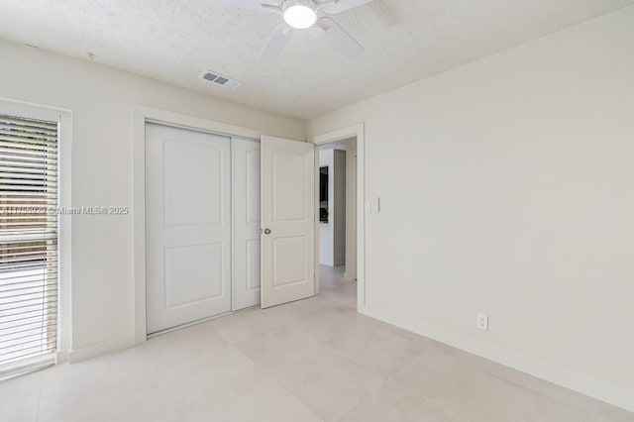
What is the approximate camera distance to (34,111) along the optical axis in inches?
82.9

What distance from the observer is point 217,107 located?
3.02 meters

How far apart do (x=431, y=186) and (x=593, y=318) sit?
4.50 feet

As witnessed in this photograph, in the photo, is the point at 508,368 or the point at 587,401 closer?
the point at 587,401

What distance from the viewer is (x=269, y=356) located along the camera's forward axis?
7.46ft

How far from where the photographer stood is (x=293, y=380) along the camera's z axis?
76.9 inches

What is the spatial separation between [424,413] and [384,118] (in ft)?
8.03

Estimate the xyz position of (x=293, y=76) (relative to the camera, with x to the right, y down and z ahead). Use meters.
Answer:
(-0.20, -1.18, 2.54)

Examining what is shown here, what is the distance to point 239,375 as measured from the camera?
79.1 inches

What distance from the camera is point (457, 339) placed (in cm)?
240

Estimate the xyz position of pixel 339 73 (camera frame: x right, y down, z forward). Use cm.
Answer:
(19, -118, 249)

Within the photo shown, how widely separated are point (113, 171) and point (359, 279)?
2.53m

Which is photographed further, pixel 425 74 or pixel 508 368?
pixel 425 74

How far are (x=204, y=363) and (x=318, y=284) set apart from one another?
189 cm

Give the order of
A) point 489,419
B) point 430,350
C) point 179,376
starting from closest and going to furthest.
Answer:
point 489,419 → point 179,376 → point 430,350

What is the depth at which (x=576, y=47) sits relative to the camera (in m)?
1.85

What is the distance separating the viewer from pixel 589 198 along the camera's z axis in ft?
5.93

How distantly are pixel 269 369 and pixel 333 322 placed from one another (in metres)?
0.98

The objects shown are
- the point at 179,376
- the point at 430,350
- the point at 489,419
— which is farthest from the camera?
the point at 430,350

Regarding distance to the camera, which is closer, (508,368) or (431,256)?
(508,368)

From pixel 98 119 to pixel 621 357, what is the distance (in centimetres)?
394

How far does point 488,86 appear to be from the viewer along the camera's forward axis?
2223 millimetres

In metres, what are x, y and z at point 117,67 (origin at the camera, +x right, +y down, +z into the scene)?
(-1.63, -1.17, 2.37)
